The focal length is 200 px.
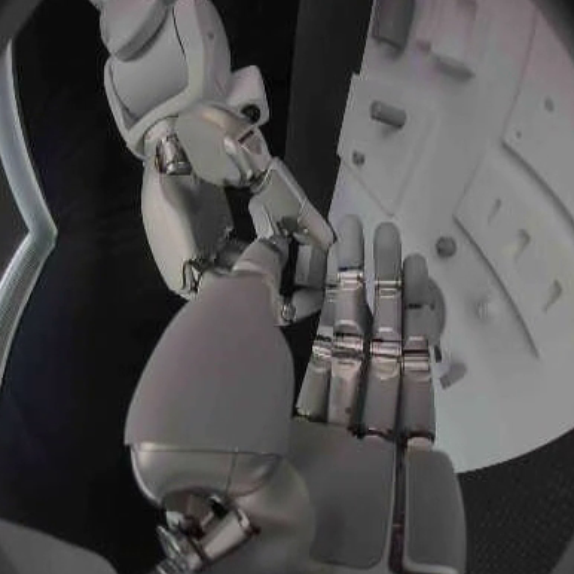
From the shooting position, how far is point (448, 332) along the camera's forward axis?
0.500 ft

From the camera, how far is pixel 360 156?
0.24 metres

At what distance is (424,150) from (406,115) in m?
0.03

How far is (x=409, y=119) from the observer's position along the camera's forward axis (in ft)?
0.50

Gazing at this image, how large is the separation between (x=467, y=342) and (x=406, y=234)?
109 mm

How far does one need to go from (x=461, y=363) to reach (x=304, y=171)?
474 millimetres

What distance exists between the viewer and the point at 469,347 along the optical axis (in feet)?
0.42

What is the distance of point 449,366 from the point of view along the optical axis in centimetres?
15.0

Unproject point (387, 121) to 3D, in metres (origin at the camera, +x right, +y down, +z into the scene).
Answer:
(0.095, -0.129, 0.159)

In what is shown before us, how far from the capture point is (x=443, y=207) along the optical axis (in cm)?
14.4

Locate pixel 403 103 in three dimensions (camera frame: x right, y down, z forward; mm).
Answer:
(116, -150, 155)

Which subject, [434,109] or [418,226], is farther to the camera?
[418,226]

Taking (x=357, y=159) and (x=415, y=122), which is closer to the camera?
(x=415, y=122)

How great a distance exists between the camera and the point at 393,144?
18.1 centimetres

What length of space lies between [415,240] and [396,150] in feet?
0.26

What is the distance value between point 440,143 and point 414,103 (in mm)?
44

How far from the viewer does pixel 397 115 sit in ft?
0.51

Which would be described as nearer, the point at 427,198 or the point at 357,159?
the point at 427,198

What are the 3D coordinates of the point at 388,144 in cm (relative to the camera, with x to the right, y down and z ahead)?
(11.0, -12.5, 18.7)

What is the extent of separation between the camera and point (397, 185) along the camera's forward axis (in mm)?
190

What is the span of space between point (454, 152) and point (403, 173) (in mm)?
60
